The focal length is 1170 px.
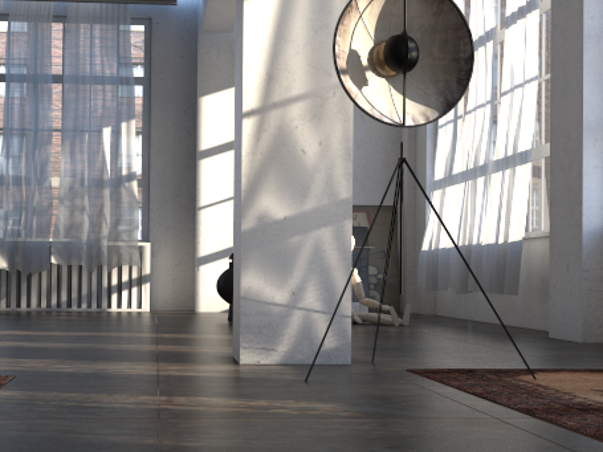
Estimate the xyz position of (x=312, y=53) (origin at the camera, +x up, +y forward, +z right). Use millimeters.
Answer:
(906, 6200, 53)

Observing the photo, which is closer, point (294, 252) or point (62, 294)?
point (294, 252)

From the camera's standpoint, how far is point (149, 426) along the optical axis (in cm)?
354

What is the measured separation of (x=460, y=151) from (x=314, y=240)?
658 cm

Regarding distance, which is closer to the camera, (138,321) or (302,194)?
(302,194)

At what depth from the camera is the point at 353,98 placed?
560 centimetres

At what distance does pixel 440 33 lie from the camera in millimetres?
5868

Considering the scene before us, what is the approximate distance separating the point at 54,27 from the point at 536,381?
36.1 feet

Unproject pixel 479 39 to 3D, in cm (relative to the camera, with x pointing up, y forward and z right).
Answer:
(190, 1209, 181)

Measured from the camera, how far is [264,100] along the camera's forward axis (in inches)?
243

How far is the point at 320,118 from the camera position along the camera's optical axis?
619 cm

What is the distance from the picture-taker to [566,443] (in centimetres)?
329

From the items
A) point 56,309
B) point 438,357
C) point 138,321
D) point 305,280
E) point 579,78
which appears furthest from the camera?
point 56,309

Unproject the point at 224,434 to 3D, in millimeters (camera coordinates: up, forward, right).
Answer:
(-604, 3388, -223)

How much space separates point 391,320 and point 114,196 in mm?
4801

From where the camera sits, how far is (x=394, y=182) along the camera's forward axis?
15.3 m

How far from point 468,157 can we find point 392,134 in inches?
123

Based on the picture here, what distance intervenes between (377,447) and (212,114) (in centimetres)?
1176

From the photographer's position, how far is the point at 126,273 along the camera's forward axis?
14498mm

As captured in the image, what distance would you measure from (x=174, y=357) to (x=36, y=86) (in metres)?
8.86

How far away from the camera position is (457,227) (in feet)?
40.5

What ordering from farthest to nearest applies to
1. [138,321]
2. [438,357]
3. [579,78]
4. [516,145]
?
[138,321]
[516,145]
[579,78]
[438,357]

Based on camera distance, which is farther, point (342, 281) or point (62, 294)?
point (62, 294)
